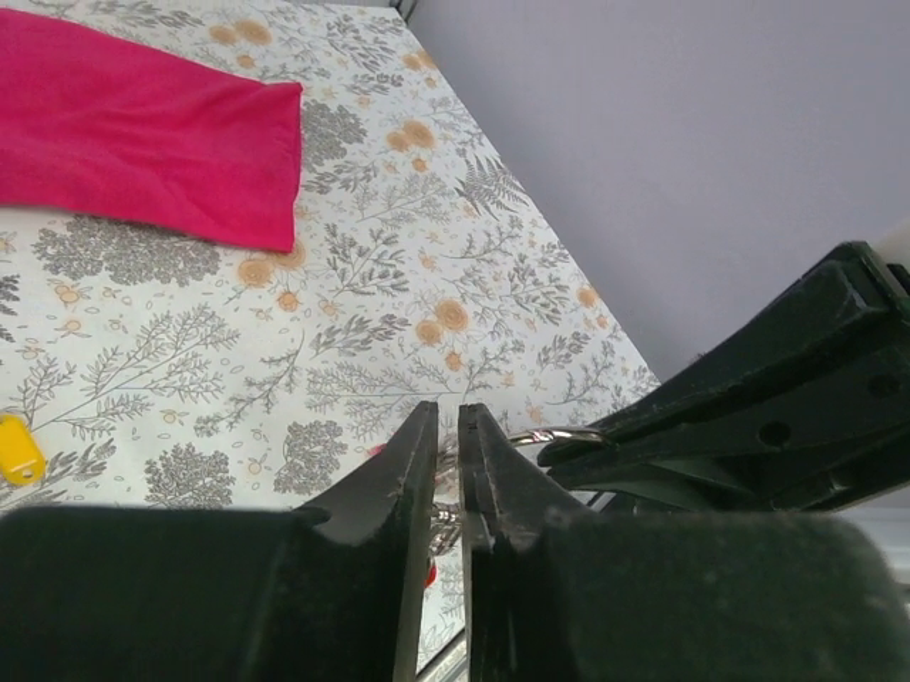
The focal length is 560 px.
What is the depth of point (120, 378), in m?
0.401
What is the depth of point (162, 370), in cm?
41.9
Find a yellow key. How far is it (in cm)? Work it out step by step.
Location: (23, 465)
Edge pixels: (22, 421), (22, 485)
Size in the image = 485 - 421 = 64 px
Physical size ≈ 4.1 cm
Distance from the camera = focal length * physical size / size in the image = 560 * 4.1 / 64 = 35.9 cm
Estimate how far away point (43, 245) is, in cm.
41.4
